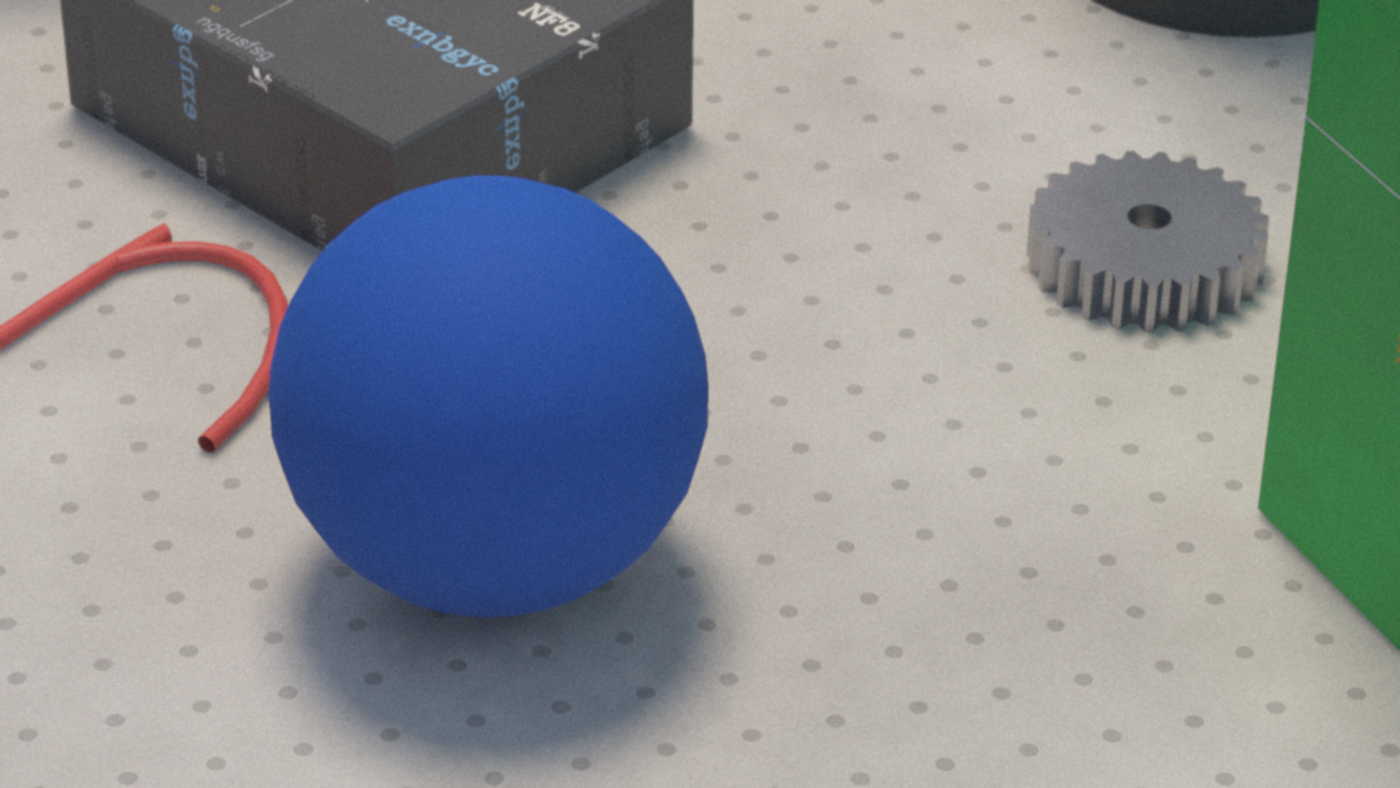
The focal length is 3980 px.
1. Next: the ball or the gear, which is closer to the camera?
The ball.
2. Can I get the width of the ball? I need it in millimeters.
65 mm.
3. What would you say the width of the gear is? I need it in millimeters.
40 mm.
